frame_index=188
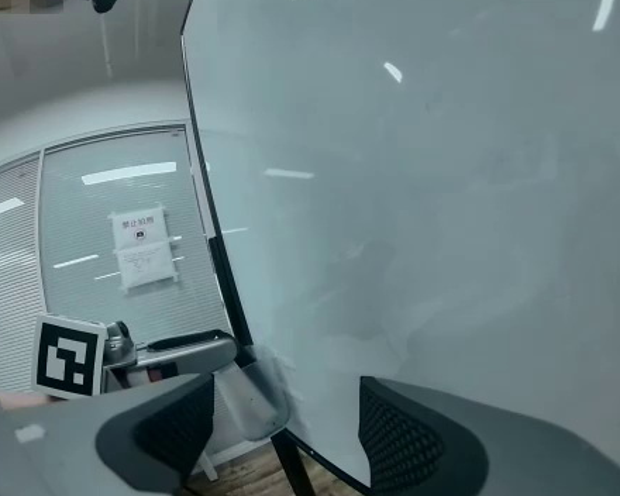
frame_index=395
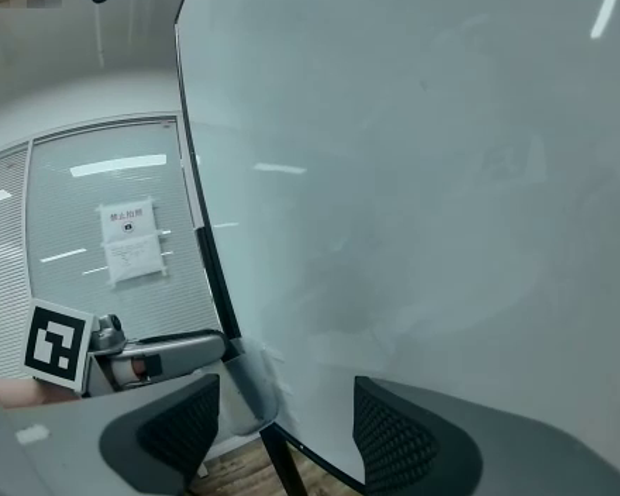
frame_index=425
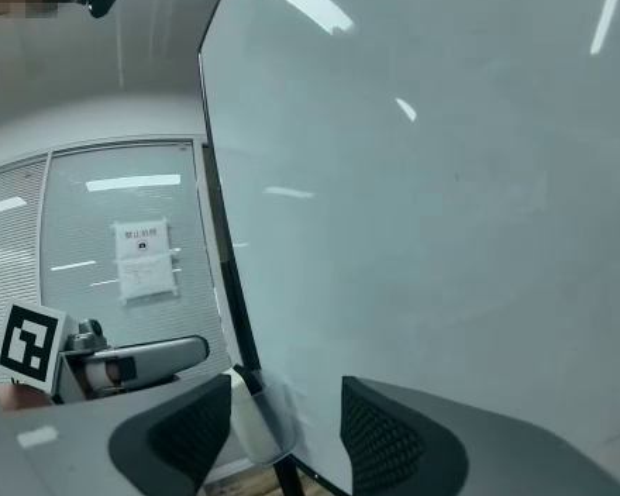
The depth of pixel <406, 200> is 11.4 cm.
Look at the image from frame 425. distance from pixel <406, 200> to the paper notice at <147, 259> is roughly 134.1 cm
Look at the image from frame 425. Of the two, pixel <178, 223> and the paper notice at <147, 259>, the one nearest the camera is the paper notice at <147, 259>.
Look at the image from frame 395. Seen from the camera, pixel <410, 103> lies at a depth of 8.1 cm.
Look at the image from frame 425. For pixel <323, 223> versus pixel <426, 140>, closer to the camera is pixel <426, 140>.
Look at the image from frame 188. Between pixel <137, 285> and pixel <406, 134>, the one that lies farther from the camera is pixel <137, 285>.
